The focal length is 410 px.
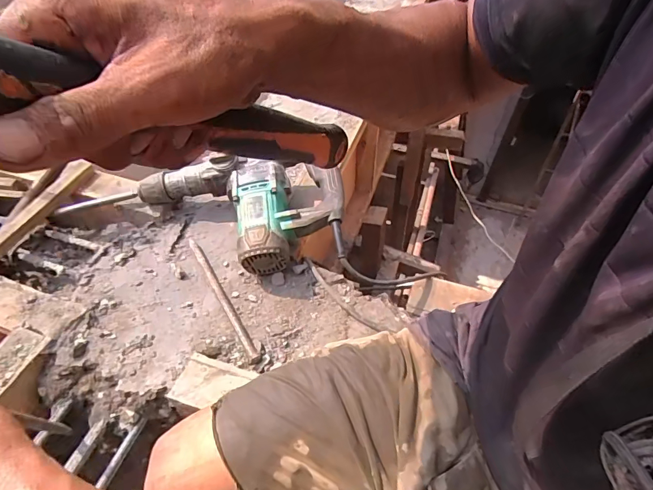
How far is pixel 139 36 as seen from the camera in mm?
164

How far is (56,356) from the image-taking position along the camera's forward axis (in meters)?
0.587

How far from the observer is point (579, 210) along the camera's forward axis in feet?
0.830

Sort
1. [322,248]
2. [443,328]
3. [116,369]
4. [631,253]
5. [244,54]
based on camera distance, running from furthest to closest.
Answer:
[322,248] > [116,369] > [443,328] > [631,253] > [244,54]

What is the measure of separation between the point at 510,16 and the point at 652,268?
18.9 centimetres

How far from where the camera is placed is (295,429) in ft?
1.380

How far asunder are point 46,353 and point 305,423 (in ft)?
1.353

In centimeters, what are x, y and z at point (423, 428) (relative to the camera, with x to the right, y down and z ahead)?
(9.3, 17.5, 38.8)

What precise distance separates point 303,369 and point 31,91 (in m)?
0.377

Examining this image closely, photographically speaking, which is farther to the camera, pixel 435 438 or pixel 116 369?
pixel 116 369

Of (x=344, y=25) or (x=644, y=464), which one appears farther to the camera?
(x=344, y=25)

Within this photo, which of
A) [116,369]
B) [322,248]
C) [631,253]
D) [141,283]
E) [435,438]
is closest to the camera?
[631,253]

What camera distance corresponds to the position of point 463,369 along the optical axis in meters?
0.404

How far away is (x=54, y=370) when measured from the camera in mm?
578

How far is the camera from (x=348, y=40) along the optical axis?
24.0 centimetres

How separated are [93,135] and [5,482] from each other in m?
0.213

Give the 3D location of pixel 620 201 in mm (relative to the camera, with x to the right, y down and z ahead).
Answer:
(156, -23, 215)

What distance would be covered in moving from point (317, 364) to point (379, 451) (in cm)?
10.9

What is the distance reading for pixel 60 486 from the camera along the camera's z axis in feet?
0.774

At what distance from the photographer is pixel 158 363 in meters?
0.579

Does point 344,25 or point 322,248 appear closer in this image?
point 344,25

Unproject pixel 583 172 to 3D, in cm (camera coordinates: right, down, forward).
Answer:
(15.4, -4.3, 24.3)

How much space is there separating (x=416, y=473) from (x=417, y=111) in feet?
1.026
